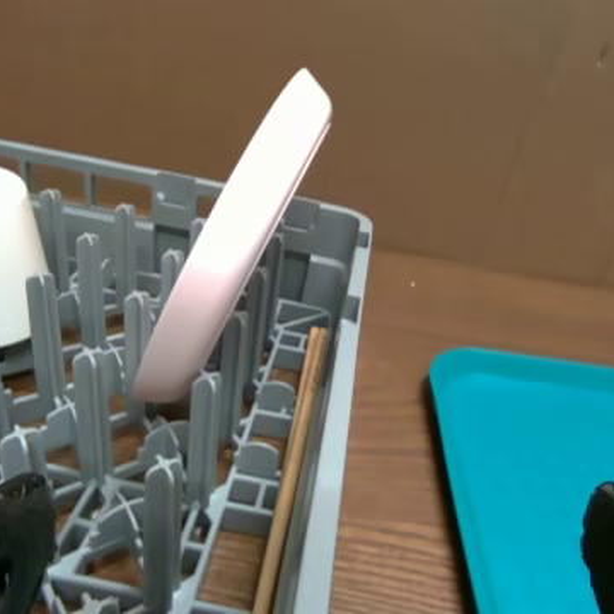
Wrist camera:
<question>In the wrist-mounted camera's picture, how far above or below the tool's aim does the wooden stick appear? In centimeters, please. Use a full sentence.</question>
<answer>In gripper coordinates, the vertical delta from the gripper's pointing axis to the wooden stick is 12.9 cm down.</answer>
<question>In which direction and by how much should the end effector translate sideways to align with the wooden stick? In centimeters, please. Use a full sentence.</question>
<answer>The horizontal offset in the image from the tool tip to the wooden stick is 2.3 cm to the left.</answer>
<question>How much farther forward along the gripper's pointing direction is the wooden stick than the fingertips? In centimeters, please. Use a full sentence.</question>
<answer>To be level with the wooden stick, the gripper must still advance 8.2 cm.</answer>
